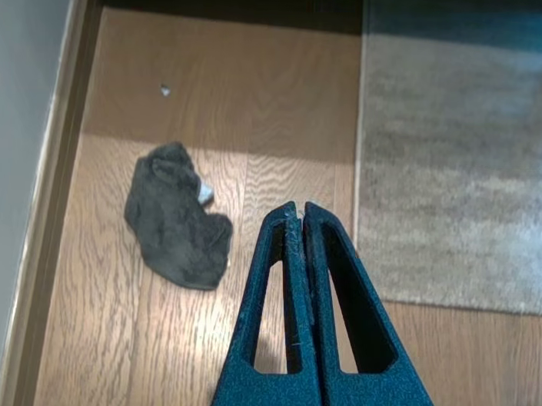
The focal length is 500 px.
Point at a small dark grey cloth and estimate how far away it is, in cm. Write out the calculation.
Pixel: (183, 234)
Edge pixels: (137, 161), (215, 286)
Apparent size = √((215 - 137)² + (286 - 161)²) = 147 px
Real size ≈ 19.1 cm
Depth = focal length × real size / apparent size = 500 × 19.1 / 147 = 65.0 cm
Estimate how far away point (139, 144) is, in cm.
71.0
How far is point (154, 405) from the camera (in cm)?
64.6
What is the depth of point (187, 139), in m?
0.716
